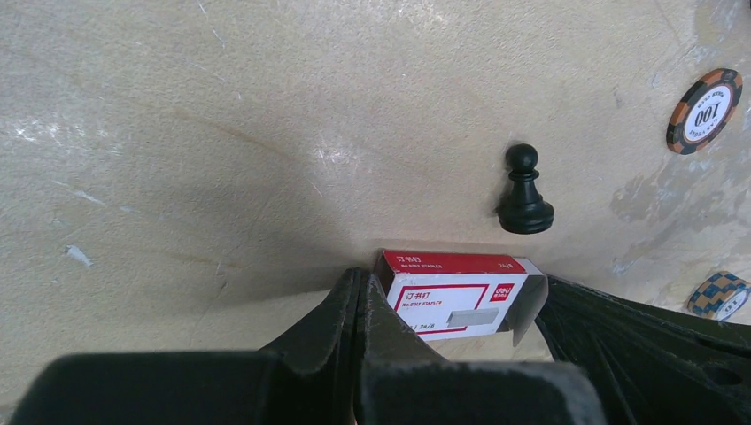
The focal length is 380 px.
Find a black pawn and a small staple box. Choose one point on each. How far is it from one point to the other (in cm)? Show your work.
Black pawn: pixel (525, 212), depth ≈ 14.5 cm
Small staple box: pixel (460, 296), depth ≈ 15.6 cm
Difference in the image plane ≈ 4.1 cm
Depth difference = 15.6 - 14.5 = 1.1 cm
Straight-line distance = sqrt(difference in the image plane^2 + depth difference^2) = sqrt(4.1^2 + 1.1^2) = 4.2 cm
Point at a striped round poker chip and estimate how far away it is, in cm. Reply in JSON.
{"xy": [705, 108], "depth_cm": 17.2}
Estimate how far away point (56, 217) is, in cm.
10.0
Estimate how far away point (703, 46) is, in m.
0.156
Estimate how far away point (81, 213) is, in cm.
10.2
